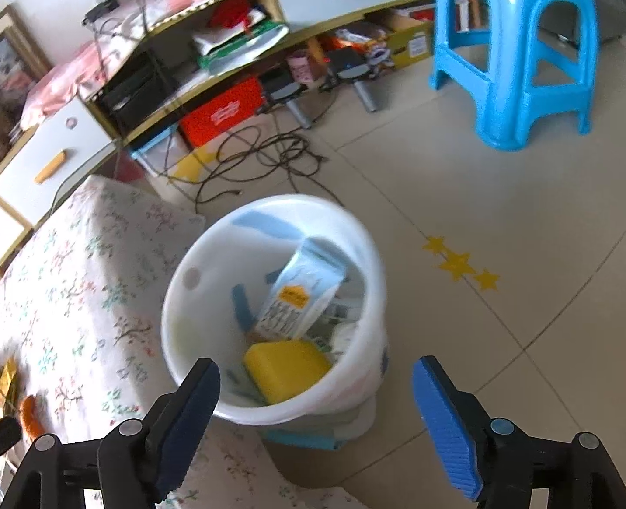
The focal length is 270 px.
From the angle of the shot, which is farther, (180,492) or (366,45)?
(366,45)

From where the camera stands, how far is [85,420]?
7.84 inches

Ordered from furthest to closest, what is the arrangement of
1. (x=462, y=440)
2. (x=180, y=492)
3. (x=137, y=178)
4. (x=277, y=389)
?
1. (x=137, y=178)
2. (x=277, y=389)
3. (x=180, y=492)
4. (x=462, y=440)

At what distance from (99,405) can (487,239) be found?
0.603 m

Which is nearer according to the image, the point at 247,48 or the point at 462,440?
the point at 462,440

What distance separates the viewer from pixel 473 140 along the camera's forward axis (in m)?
0.595

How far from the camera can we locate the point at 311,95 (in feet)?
2.715

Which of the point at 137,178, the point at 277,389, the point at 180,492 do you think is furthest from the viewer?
the point at 137,178

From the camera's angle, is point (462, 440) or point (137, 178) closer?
point (462, 440)

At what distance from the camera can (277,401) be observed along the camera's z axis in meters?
0.231

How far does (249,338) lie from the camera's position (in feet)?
1.019

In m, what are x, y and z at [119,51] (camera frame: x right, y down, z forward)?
(-0.448, -0.482, 0.485)

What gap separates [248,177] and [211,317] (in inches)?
19.63

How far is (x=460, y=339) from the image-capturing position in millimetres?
415

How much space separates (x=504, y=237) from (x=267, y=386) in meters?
0.472

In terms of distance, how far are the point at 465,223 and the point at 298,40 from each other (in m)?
0.628

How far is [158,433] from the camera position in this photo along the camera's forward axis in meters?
0.063

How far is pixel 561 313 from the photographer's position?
37.7 centimetres

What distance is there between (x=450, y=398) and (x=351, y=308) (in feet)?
0.742

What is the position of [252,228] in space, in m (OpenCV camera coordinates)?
(-0.059, -0.026, 0.291)

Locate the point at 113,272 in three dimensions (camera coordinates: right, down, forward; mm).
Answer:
(-215, 17, 275)

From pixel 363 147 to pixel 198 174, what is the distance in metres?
0.443

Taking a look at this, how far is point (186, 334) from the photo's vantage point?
244 mm
